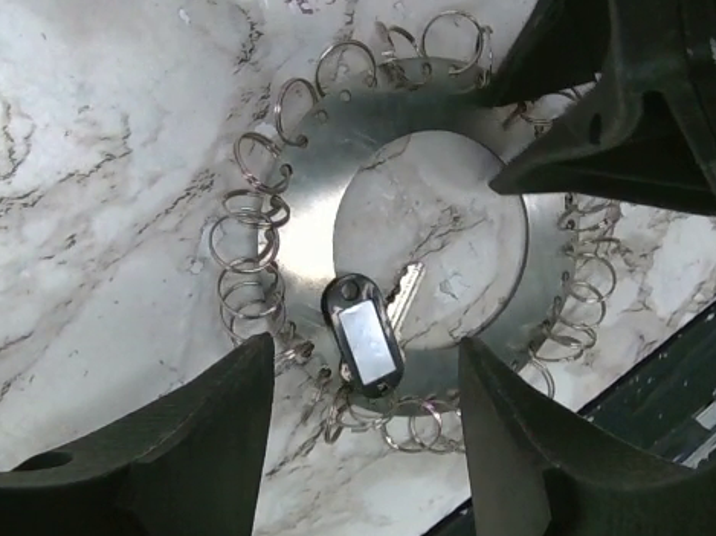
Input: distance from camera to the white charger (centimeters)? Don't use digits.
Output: Not found.
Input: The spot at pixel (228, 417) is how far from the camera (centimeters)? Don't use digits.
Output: Eleven centimetres.
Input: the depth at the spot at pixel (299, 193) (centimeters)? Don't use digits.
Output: Twenty-one centimetres.
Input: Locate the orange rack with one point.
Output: Can't see any orange rack.
